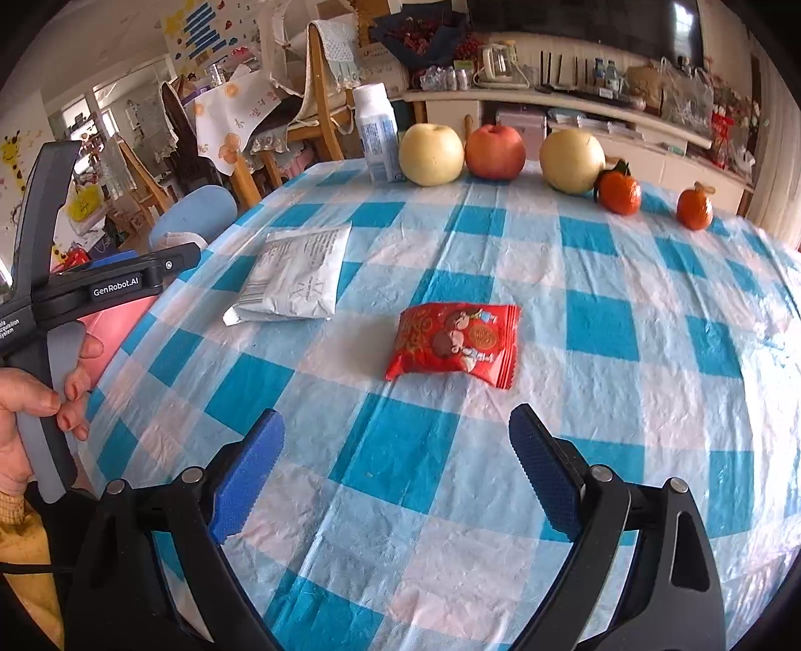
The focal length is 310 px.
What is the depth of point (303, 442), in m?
0.161
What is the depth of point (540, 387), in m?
0.157
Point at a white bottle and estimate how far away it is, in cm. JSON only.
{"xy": [376, 125], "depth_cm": 30.8}
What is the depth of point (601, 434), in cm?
13.0
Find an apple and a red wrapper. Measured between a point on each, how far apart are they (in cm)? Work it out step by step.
Apple: at (493, 150), depth ≈ 29.3 cm
Red wrapper: at (440, 337), depth ≈ 16.5 cm
Difference across the image ≈ 22.3 cm
Depth difference = 29.3 − 16.5 = 12.8 cm
Straight-line distance = √(difference across the image² + depth difference²) = √(22.3² + 12.8²) = 25.7 cm
